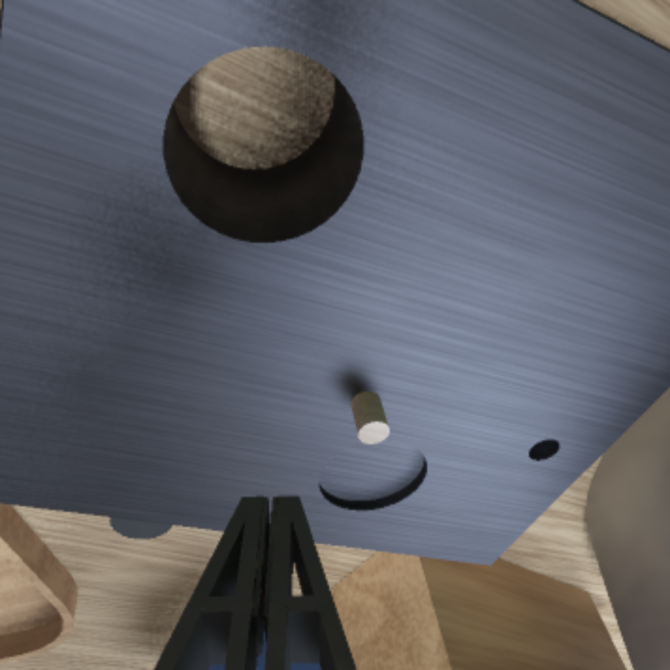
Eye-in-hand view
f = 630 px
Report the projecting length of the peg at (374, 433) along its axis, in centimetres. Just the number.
1.1
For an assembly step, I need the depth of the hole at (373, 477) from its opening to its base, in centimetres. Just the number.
0.4
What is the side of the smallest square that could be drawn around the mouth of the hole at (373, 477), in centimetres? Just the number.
3.2
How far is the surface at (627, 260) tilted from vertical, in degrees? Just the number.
90
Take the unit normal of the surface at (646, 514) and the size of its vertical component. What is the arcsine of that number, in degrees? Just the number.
9
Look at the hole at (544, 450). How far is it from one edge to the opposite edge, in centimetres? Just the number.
1.0
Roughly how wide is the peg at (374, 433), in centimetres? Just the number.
0.8
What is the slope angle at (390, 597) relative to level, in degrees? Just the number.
90
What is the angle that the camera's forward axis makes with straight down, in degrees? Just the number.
40
